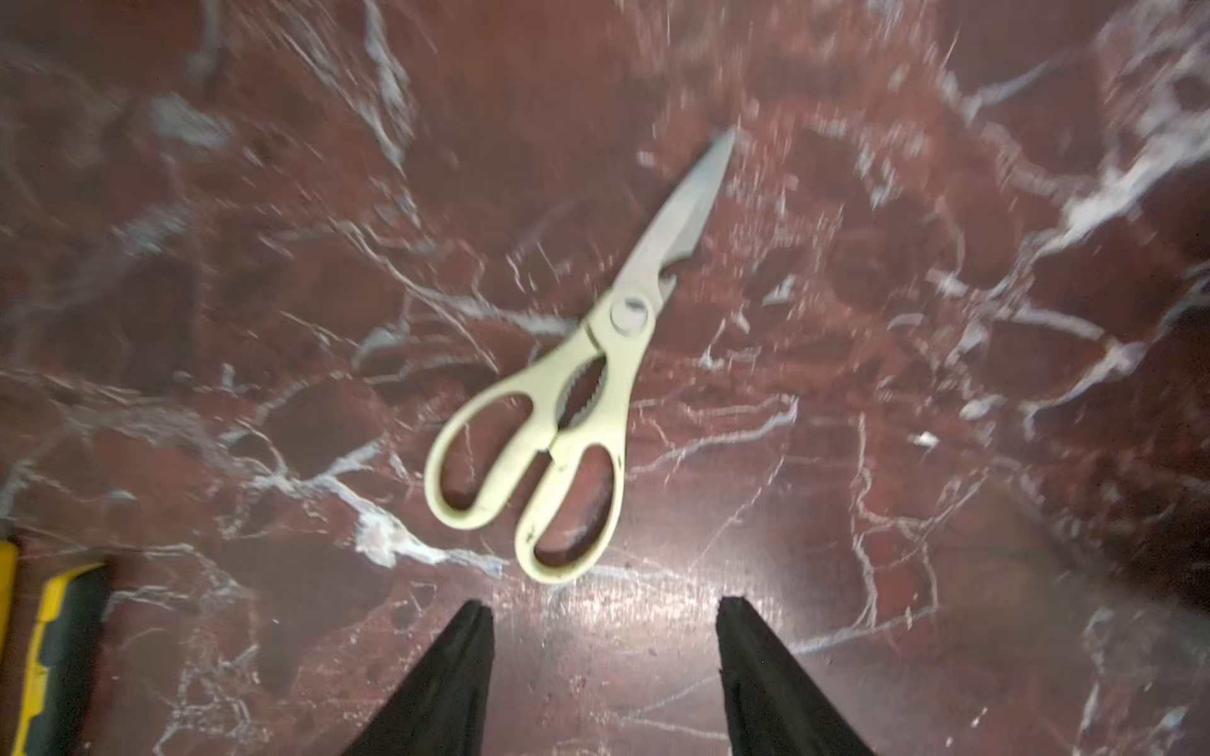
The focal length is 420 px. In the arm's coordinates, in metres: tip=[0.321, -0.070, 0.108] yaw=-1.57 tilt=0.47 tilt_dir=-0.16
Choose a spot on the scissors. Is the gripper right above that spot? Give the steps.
Scissors: at (611, 334)
Where the gripper would land: (587, 495)
Gap right in the picture ≈ 0.010 m
Gap up in the picture ≈ 0.066 m
Picture right, in the arm's axes = (cos(yaw), sin(yaw)) = (cos(-1.57), sin(-1.57)) = (0.001, -1.000)
Picture up, in the arm's axes = (-sin(yaw), cos(yaw)) = (1.000, 0.001)
Move = gap right * picture right + gap up * picture up = 0.010 * (0.001, -1.000) + 0.066 * (1.000, 0.001) = (0.066, -0.010) m
Target = tip + move = (0.321, -0.070) + (0.066, -0.010) = (0.387, -0.080) m
Distance to move = sqrt(0.066^2 + (-0.010)^2) = 0.067 m
Lined up (within 0.02 m)? 0.067 >= 0.02, so no
